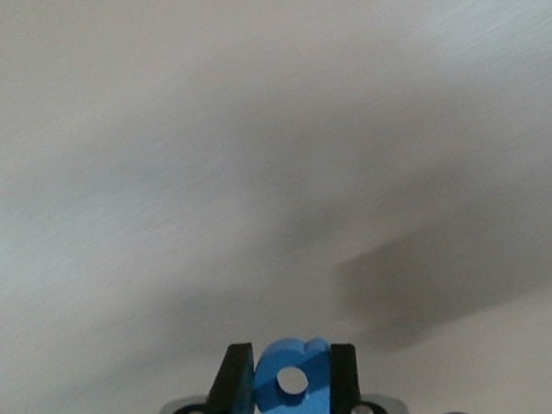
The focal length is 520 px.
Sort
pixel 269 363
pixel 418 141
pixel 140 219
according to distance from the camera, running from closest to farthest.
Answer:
1. pixel 269 363
2. pixel 418 141
3. pixel 140 219

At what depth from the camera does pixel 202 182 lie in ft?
0.634

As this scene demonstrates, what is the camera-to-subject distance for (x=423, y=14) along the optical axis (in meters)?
0.160

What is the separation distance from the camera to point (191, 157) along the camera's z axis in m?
0.192

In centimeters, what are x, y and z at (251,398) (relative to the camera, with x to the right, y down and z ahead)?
(-0.7, 5.4, 15.2)

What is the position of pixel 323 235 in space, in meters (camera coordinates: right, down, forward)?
(0.017, 0.010, 0.187)

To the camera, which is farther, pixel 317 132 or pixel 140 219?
pixel 140 219

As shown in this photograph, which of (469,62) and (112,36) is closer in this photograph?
(469,62)

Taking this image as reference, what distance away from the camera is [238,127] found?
0.185 meters

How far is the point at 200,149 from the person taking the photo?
19.0cm

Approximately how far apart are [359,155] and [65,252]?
123 millimetres

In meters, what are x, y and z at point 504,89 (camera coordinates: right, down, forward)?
(0.074, -0.038, 0.160)

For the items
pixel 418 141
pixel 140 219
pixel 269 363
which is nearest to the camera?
pixel 269 363

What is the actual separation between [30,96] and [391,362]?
16.8 centimetres

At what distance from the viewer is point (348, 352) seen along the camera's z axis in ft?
0.495

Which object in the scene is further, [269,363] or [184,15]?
[184,15]

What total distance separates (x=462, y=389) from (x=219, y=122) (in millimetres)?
132

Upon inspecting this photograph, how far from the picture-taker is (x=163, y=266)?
0.676 ft

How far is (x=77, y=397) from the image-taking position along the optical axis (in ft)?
0.759

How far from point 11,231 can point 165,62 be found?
3.79 inches

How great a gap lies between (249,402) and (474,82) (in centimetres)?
11.9

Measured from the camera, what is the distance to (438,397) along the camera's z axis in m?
0.192

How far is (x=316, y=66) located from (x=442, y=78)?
0.138 feet
